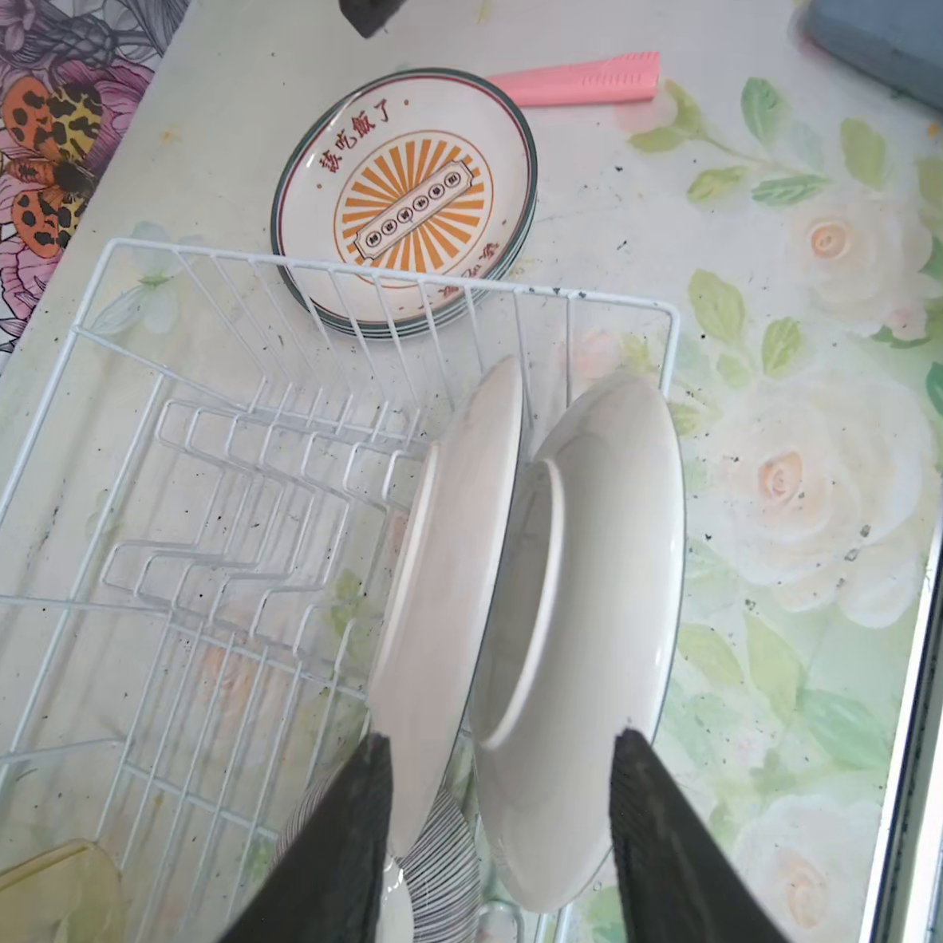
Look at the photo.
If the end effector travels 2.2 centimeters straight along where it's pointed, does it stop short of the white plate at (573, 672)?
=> Yes
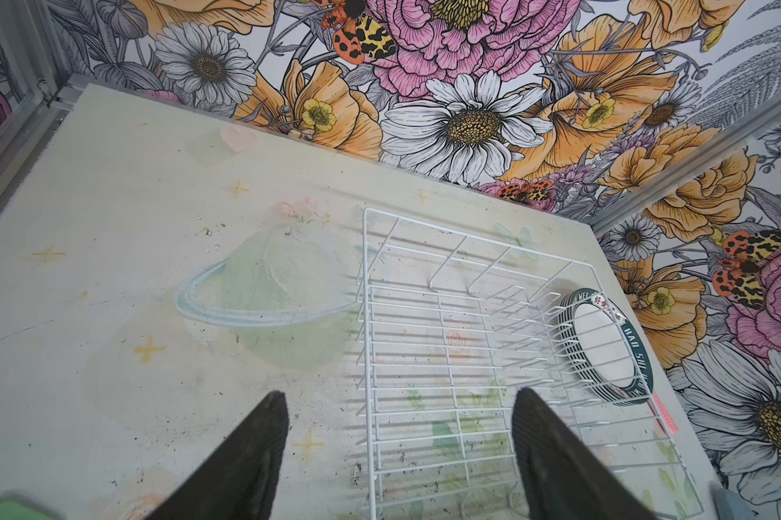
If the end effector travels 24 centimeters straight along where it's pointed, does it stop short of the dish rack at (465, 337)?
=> Yes
